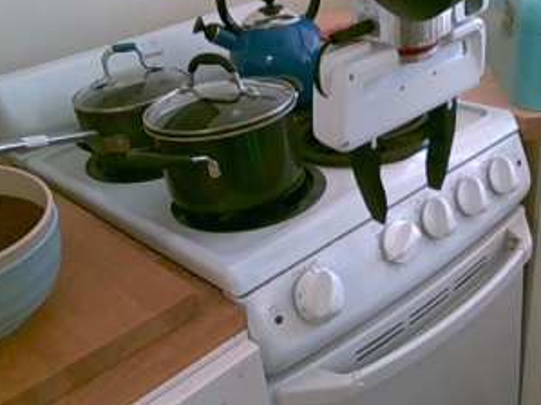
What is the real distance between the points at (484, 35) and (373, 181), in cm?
17.4
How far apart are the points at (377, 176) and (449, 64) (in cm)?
12.4
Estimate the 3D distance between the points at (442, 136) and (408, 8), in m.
0.252
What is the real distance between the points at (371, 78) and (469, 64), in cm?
13.0
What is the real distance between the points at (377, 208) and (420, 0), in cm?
25.9
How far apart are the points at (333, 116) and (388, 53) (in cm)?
7.2
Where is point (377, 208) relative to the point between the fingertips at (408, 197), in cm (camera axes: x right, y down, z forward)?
-3.2, 1.4, -3.9
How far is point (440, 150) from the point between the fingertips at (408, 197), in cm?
5.7
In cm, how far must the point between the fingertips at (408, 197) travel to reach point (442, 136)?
7.0
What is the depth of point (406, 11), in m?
0.471
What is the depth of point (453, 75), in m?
0.673
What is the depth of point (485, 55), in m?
0.691
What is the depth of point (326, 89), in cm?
58.7
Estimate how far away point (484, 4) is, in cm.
64.4
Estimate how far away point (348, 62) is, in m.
0.577
